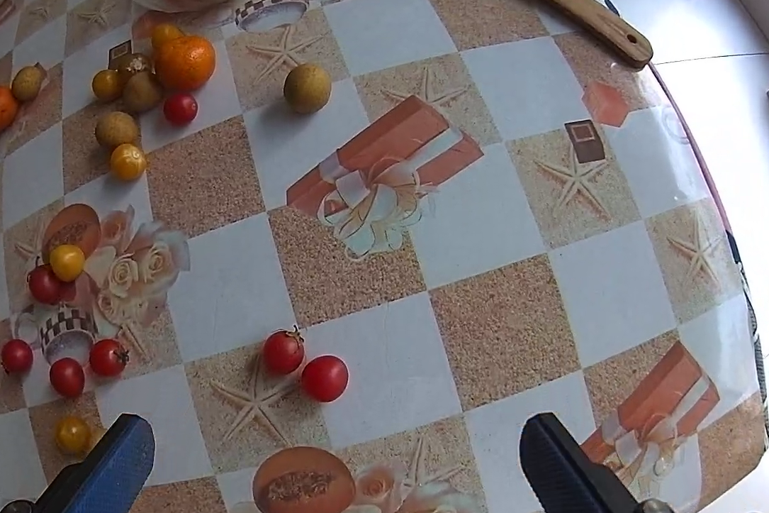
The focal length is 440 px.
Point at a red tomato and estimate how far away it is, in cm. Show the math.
Location: (324, 378)
Opposite edges: (301, 378), (347, 378)
Size in the image = 347 - 301 = 46 px
True size ≈ 2.1 cm
Depth = focal length · true size / size in the image = 440 · 2.1 / 46 = 20.1 cm
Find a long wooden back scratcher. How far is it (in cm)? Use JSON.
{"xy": [623, 38], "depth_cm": 19.9}
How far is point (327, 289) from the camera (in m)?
0.217
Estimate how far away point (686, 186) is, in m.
0.192
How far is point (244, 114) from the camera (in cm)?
23.3
